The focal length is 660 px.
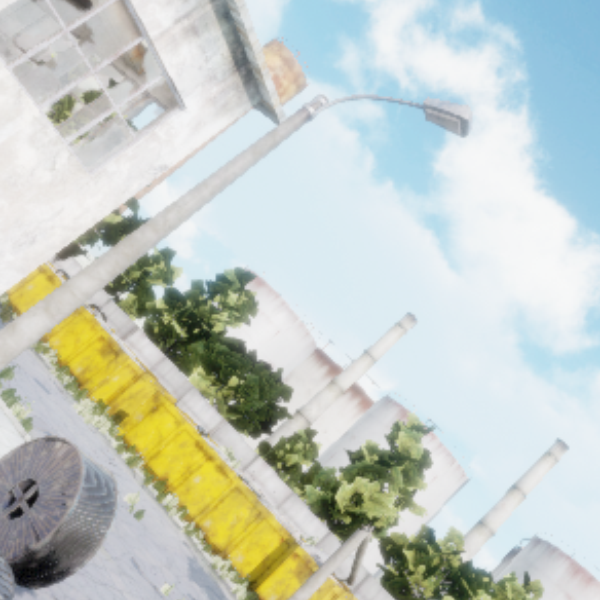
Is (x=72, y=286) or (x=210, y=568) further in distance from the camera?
(x=210, y=568)

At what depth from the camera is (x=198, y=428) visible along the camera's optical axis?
104ft

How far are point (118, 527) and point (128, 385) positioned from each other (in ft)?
48.1

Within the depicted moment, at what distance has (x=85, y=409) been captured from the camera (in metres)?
26.8

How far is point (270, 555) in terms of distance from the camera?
24899 millimetres

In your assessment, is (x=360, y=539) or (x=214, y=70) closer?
(x=214, y=70)

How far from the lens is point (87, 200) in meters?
15.9

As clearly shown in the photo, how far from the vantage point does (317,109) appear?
12066 millimetres

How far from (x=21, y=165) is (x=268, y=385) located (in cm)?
2993

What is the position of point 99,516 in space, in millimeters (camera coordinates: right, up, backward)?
(-2910, -3309, -10232)

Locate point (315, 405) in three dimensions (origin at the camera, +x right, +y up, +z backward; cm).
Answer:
(201, -1121, -6782)

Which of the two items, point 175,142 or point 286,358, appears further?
point 286,358

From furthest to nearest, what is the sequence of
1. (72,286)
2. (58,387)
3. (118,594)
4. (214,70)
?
(58,387) > (214,70) > (118,594) > (72,286)

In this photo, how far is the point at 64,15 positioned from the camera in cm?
2038

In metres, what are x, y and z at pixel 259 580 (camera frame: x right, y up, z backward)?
(-1.38, -10.66, -24.46)

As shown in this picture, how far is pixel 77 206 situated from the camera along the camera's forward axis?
15788 mm

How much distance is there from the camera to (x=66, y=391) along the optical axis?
2865cm

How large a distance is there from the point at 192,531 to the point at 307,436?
23.3m

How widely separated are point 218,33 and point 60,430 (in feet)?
43.2

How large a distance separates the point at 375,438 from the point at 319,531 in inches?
1323

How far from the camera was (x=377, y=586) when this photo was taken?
29806 mm

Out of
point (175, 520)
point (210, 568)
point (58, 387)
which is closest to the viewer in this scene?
point (210, 568)

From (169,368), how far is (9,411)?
21097mm
